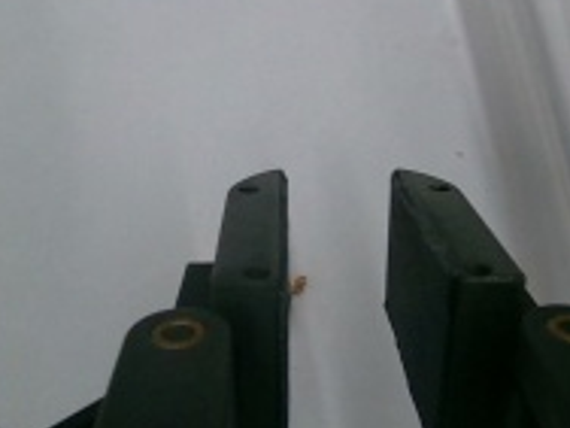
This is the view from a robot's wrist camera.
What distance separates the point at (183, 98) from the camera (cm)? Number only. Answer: 16
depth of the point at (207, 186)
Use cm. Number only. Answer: 15
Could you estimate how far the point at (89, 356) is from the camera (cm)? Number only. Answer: 15
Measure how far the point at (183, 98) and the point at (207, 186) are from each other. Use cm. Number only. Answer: 2
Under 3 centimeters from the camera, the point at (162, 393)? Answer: No.
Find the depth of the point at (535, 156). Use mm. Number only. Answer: 151
